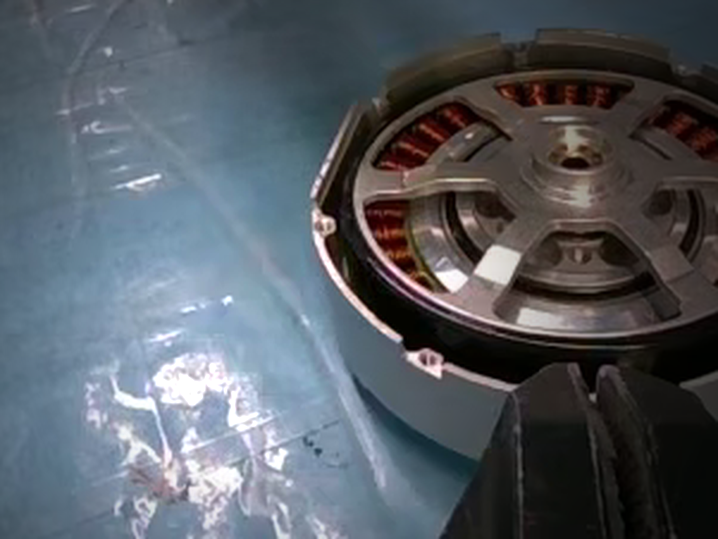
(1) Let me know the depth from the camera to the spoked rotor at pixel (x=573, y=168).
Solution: 172 mm
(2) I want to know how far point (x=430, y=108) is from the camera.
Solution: 189 mm
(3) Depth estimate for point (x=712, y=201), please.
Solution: 163 mm
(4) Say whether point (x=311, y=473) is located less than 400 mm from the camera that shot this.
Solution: yes
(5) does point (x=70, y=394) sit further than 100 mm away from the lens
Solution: yes
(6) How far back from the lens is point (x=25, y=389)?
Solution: 196 mm
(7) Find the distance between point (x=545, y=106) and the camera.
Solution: 187 mm
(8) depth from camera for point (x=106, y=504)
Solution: 177 mm
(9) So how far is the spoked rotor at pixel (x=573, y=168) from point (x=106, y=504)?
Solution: 105 mm
